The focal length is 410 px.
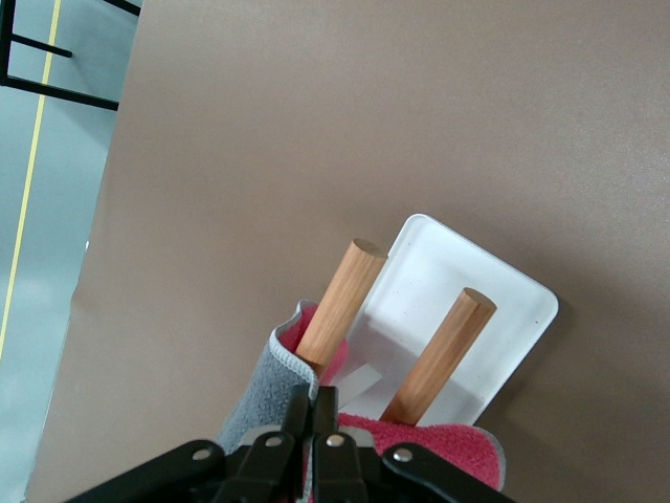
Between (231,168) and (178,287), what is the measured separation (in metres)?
0.14

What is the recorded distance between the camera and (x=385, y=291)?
291 millimetres

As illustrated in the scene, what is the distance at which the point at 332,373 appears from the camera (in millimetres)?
262

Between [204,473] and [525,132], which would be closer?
[204,473]

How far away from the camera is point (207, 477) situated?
106mm

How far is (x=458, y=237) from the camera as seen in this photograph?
0.26m

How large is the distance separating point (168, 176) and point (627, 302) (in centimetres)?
40.0

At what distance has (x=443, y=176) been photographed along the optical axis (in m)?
0.27

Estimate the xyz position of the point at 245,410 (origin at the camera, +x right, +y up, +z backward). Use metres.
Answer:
(-0.041, -0.067, -0.177)

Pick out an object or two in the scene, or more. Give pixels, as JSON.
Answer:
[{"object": "pink terry", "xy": [440, 452]}]

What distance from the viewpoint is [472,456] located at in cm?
18.2

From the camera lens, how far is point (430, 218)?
26.7 centimetres

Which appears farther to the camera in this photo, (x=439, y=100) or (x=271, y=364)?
(x=439, y=100)

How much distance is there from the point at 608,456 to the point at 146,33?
526mm

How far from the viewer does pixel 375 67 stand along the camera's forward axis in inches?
11.22

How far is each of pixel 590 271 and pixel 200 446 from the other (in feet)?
0.71

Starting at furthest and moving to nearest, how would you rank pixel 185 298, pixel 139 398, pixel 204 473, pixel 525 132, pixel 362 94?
pixel 139 398
pixel 185 298
pixel 362 94
pixel 525 132
pixel 204 473

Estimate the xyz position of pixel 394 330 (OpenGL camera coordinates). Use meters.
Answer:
(0.040, -0.053, -0.291)
